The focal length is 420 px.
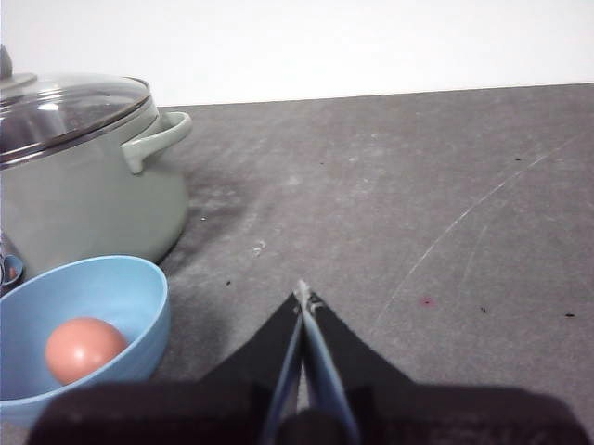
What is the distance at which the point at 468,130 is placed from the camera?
554 millimetres

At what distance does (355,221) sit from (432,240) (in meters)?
0.077

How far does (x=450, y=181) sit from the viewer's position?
444 millimetres

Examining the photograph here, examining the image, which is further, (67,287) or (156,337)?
(67,287)

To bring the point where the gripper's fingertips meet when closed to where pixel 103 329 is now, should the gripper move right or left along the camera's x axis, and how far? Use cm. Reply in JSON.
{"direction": "left", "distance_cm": 12.6}

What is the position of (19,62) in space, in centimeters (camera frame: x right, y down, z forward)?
(-59.6, -33.2, 87.3)

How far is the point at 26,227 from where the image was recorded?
27.5 centimetres

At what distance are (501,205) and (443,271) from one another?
0.115 m

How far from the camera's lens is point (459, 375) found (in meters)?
0.247

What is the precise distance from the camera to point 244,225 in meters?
0.423

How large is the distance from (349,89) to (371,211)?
0.413 m

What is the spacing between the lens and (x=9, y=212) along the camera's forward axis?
267 millimetres

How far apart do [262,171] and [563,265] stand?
342 millimetres

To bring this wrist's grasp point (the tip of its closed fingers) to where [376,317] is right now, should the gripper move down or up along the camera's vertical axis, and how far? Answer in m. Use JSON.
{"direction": "down", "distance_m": 0.042}

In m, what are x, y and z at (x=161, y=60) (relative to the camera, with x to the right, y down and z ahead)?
(-0.276, -0.309, 0.808)

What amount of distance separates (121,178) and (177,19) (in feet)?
1.850

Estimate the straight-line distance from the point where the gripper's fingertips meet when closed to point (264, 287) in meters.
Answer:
0.209

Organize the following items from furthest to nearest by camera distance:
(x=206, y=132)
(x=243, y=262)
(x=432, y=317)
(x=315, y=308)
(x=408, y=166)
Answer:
(x=206, y=132) > (x=408, y=166) > (x=243, y=262) > (x=432, y=317) > (x=315, y=308)

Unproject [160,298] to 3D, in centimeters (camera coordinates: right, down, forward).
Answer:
(-9.7, 5.2, 28.3)

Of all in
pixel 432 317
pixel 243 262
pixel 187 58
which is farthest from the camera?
pixel 187 58

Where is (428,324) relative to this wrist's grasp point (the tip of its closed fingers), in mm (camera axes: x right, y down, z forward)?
(84, 44, 150)

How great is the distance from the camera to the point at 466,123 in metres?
0.575

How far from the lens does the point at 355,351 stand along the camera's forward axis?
0.092 m

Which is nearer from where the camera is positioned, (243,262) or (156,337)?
(156,337)

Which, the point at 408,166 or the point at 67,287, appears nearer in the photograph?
the point at 67,287

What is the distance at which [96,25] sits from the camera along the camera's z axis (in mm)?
796

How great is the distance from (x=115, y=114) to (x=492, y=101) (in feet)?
1.796
